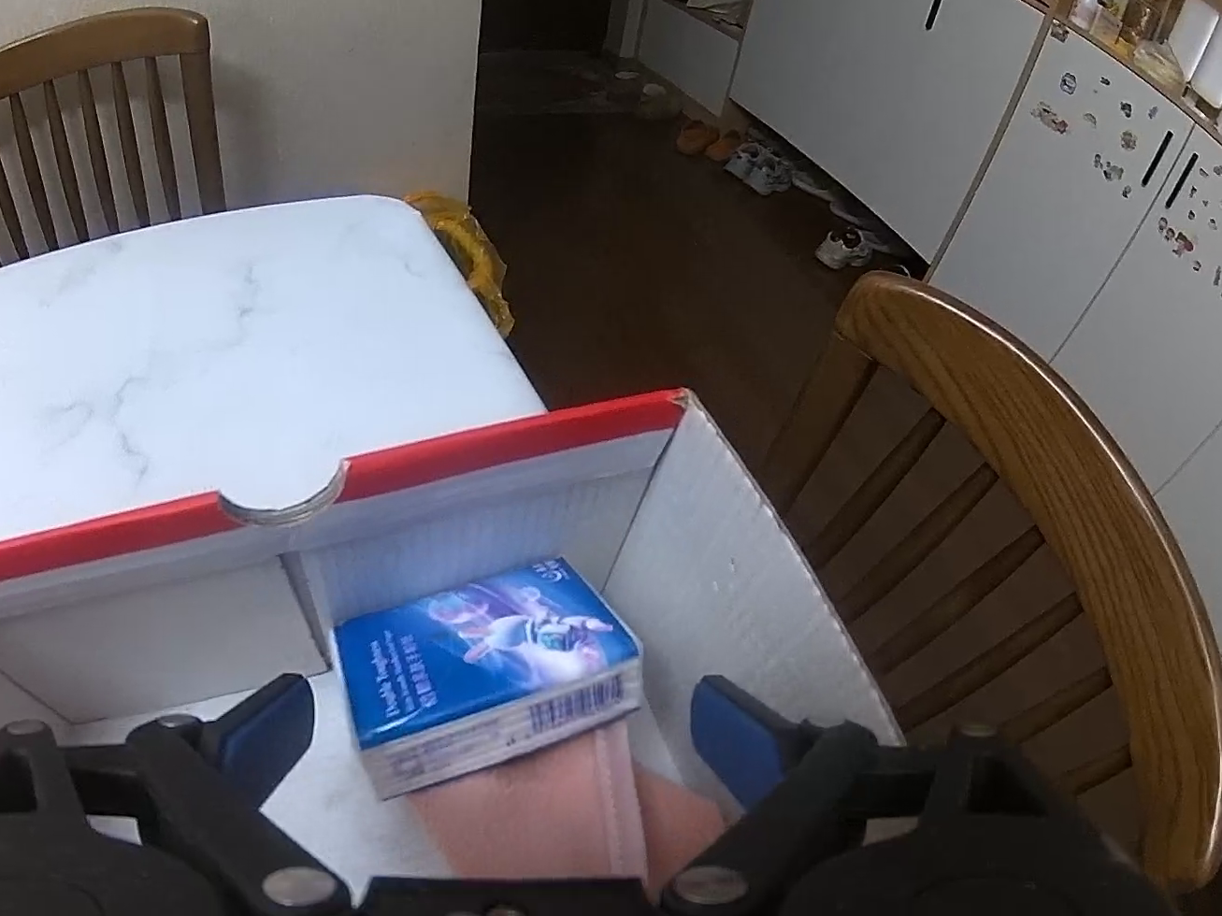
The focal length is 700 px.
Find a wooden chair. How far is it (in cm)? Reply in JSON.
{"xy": [64, 147], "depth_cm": 71.7}
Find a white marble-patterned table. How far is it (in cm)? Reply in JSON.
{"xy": [103, 354], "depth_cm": 29.3}
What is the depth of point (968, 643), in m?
1.00
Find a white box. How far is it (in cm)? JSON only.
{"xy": [748, 560], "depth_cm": 15.2}
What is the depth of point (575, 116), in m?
2.06
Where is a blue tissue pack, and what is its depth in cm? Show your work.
Pixel: (491, 667)
Edge pixels: (350, 715), (629, 630)
Span in pixels = sqrt((629 - 350)^2 + (715 - 630)^2) = 292 px
Actual span ≈ 7.0 cm
Distance = focal length * actual span / span in pixels = 700 * 7.0 / 292 = 16.8 cm
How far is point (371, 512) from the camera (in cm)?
15.0
